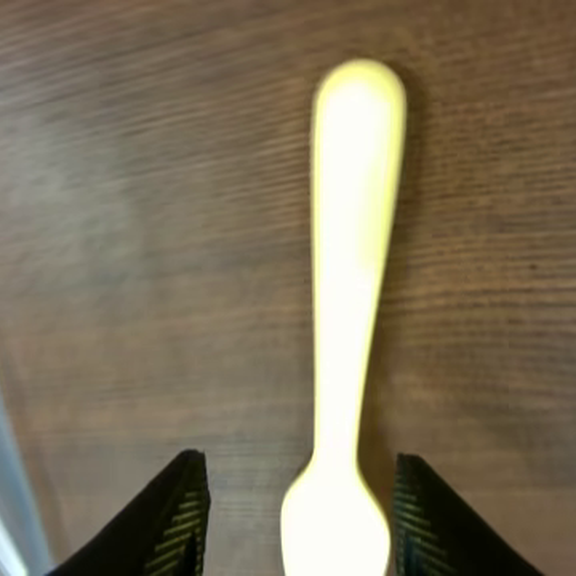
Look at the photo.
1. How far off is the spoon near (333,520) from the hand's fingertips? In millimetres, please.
around 66 millimetres
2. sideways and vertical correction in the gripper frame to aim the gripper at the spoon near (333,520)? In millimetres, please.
right 10 millimetres, down 53 millimetres
